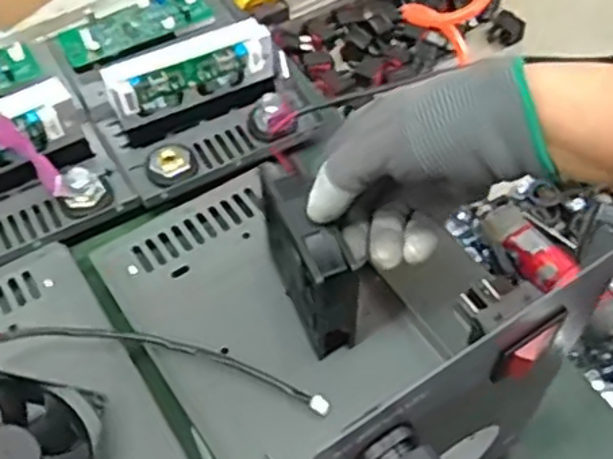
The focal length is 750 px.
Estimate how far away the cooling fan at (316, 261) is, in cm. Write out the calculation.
Endpoints: (265, 164), (351, 346)
Real size ~ 12.2 cm
Size in pixels = sqrt((351 - 265)**2 + (346 - 164)**2) = 201 px
Depth = focal length * real size / size in pixels = 750 * 12.2 / 201 = 45.5 cm
